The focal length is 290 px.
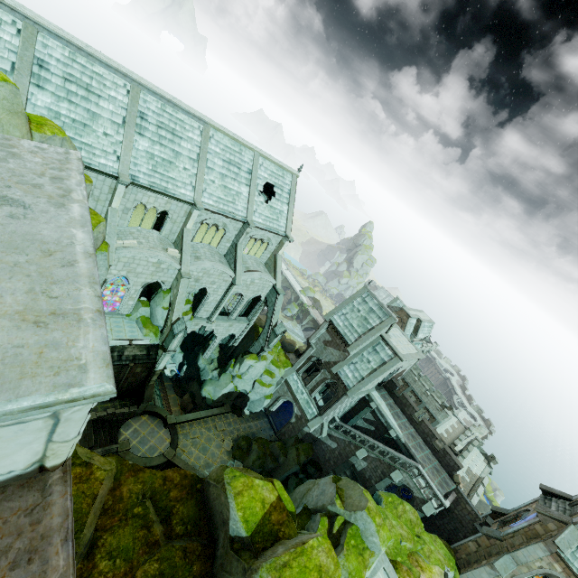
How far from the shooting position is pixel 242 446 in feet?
108

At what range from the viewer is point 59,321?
135 centimetres

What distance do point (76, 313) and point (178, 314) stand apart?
2606cm

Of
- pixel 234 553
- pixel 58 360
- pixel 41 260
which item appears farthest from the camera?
pixel 234 553

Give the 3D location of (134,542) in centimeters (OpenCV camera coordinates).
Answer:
(-579, 948, 1081)

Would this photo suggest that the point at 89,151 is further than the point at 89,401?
Yes

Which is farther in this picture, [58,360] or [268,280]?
[268,280]

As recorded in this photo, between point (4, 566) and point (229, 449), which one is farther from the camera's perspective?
point (229, 449)

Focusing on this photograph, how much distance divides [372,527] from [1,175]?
22.7 m

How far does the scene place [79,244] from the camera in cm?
176

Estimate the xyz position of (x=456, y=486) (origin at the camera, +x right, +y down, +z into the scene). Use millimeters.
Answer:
(17155, 20207, 29594)

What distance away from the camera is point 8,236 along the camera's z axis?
158 cm

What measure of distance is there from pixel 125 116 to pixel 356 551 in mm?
32688

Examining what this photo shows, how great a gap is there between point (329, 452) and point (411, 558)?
13.3 m

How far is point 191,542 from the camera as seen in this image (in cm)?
1176

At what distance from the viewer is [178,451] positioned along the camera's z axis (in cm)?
2939

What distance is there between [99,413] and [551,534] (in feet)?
121

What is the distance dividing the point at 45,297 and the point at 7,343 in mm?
288

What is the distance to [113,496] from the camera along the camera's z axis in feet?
37.8

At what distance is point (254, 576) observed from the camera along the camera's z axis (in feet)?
33.2

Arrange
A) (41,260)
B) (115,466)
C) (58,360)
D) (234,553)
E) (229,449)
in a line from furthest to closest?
(229,449) > (115,466) > (234,553) > (41,260) > (58,360)

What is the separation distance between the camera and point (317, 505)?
19.4 m

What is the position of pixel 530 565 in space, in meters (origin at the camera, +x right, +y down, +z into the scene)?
(17.32, 19.84, 20.72)
